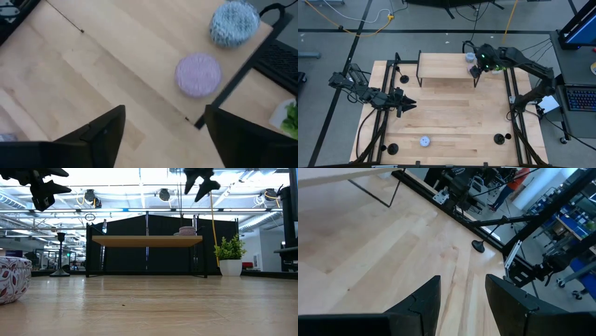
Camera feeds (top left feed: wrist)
Lateral shift needed to align the end effector with the lavender puck near <198, 74> in cm? Format: JSON Count left as positive.

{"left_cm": -5.5}

offset fingertips→the blue puck near <234, 23>, gripper frame, all three axes
I need it in cm. Format: JSON Count left and up and forward as positive.

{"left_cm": -10.9, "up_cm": 6.3, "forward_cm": 13.2}

How far ahead of your fingertips is the lavender puck near <198, 74>, counting only the way the gripper faces in cm? Format: JSON

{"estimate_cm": 10.1}

